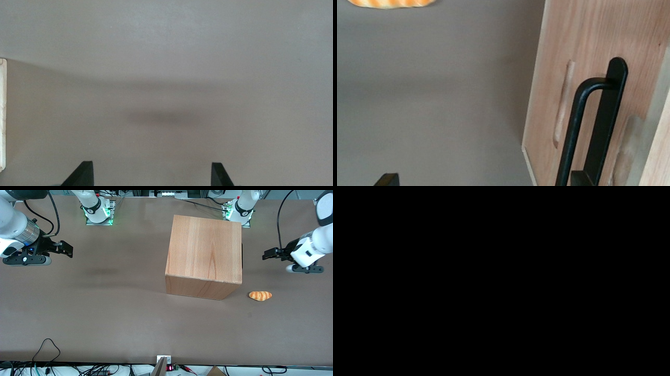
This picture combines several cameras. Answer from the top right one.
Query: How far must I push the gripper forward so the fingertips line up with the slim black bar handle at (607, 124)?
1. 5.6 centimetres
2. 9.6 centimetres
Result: 2
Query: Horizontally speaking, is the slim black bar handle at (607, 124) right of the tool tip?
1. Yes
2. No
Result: 1
